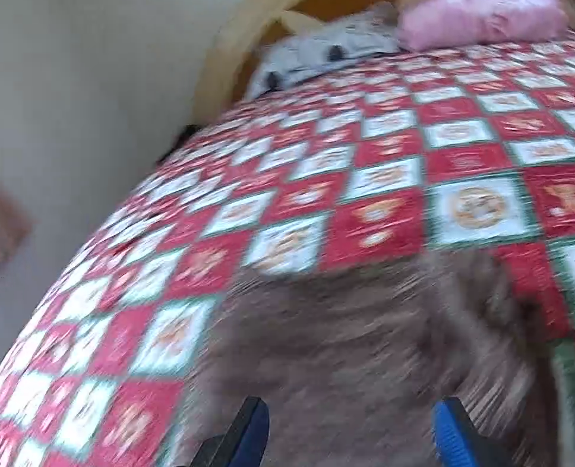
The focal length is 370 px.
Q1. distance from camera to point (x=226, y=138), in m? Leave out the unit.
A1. 0.995

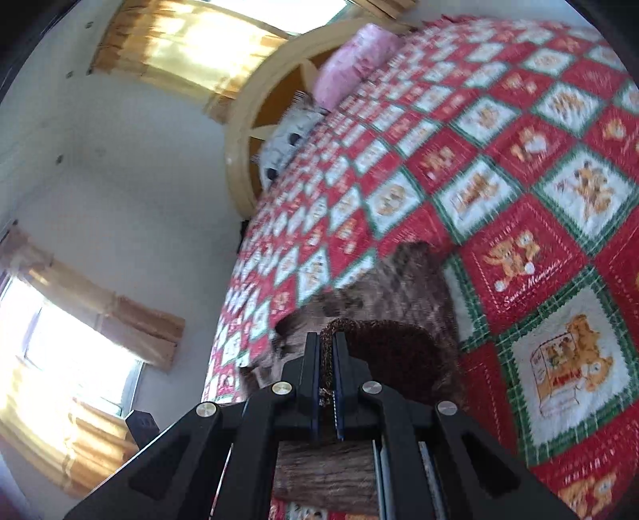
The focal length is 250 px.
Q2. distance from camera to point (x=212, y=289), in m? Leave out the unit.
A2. 1.857

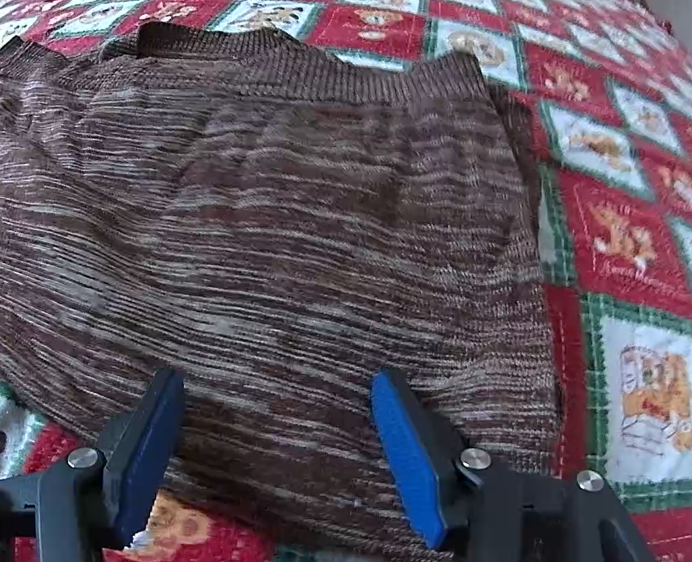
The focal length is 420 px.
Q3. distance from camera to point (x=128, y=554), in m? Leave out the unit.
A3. 0.091

